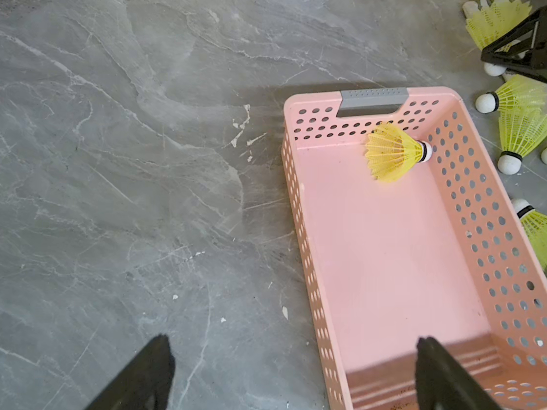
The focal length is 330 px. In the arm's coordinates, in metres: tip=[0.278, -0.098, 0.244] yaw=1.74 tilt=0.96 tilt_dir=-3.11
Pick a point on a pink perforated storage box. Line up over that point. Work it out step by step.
Pink perforated storage box: at (420, 261)
Where the gripper would land: (239, 352)
Error right in the picture ≈ 0.198 m
Error up in the picture ≈ 0.085 m
Picture right, in the arm's axes = (cos(yaw), sin(yaw)) = (cos(1.74), sin(1.74)) = (-0.168, 0.986)
Picture up, in the arm's axes = (-sin(yaw), cos(yaw)) = (-0.986, -0.168)
Move = error right × picture right + error up × picture up = 0.198 × (-0.168, 0.986) + 0.085 × (-0.986, -0.168) = (-0.117, 0.181) m
Target = tip + move = (0.278, -0.098) + (-0.117, 0.181) = (0.161, 0.083) m
Length of the move = √((-0.117)² + 0.181²) = 0.216 m
Lined up before the move (within 0.02 m)? 0.216 ≥ 0.02, so no
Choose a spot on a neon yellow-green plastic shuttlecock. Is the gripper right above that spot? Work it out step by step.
Neon yellow-green plastic shuttlecock: at (394, 151)
Where the gripper would land: (239, 352)
Error right in the picture ≈ 0.166 m
Error up in the picture ≈ 0.195 m
Picture right, in the arm's axes = (cos(yaw), sin(yaw)) = (cos(1.74), sin(1.74)) = (-0.168, 0.986)
Picture up, in the arm's axes = (-sin(yaw), cos(yaw)) = (-0.986, -0.168)
Move = error right × picture right + error up × picture up = 0.166 × (-0.168, 0.986) + 0.195 × (-0.986, -0.168) = (-0.220, 0.131) m
Target = tip + move = (0.278, -0.098) + (-0.220, 0.131) = (0.058, 0.033) m
Length of the move = √((-0.220)² + 0.131²) = 0.256 m
Lined up (within 0.02 m)? 0.256 ≥ 0.02, so no
